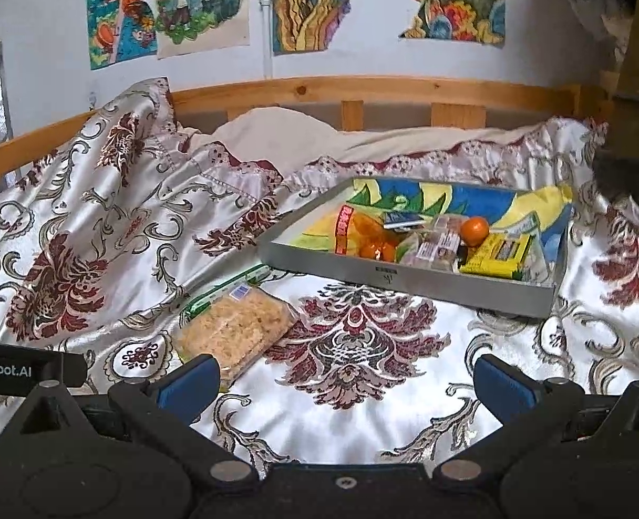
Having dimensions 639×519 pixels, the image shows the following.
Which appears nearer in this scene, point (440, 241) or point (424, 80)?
point (440, 241)

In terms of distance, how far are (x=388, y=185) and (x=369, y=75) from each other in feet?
0.999

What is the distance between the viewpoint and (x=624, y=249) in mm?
338

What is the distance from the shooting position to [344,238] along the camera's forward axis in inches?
17.60

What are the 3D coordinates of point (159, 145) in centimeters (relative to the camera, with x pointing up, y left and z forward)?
(22.4, 32.0, 71.3)

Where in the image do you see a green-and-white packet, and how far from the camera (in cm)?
(227, 287), 42.8 cm

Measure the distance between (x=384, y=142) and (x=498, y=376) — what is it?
0.684m

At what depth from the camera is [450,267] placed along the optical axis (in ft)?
1.222

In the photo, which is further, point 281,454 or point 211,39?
point 211,39

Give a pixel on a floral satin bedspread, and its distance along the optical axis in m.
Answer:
(369, 346), 0.353 m

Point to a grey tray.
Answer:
[447, 280]

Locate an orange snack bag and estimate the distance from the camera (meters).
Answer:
(369, 237), 0.438 meters

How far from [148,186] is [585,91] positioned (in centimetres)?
89.4

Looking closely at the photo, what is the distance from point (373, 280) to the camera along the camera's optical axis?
0.407 m

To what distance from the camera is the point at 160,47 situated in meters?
0.845

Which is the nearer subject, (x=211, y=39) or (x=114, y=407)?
(x=114, y=407)

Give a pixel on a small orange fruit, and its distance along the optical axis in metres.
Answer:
(475,228), 0.403 metres

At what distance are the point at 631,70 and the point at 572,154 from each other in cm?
20.8

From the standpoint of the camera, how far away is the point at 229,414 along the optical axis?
282mm

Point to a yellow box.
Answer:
(498, 256)

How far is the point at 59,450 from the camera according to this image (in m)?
0.053

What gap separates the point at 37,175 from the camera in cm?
52.4

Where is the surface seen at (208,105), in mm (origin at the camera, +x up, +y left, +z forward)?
(357, 261, 843)
